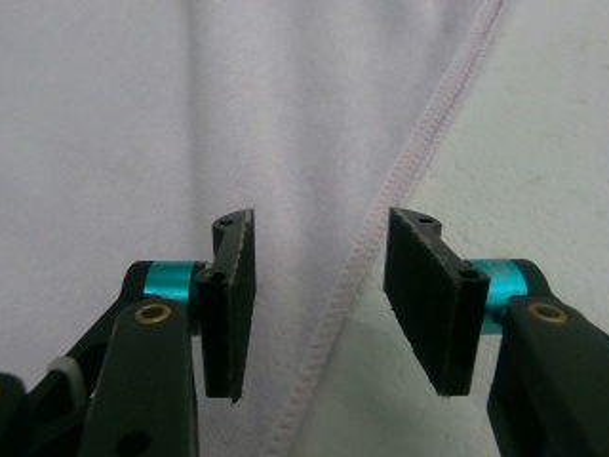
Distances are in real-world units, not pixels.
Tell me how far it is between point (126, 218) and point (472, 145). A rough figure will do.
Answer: Around 5 in
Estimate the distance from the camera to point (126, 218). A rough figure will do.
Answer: Around 5 in
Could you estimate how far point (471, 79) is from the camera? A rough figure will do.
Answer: Around 6 in
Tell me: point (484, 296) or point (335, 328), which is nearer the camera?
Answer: Point (484, 296)
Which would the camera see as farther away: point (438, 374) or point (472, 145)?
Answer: Point (472, 145)
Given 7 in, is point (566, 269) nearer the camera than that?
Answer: Yes
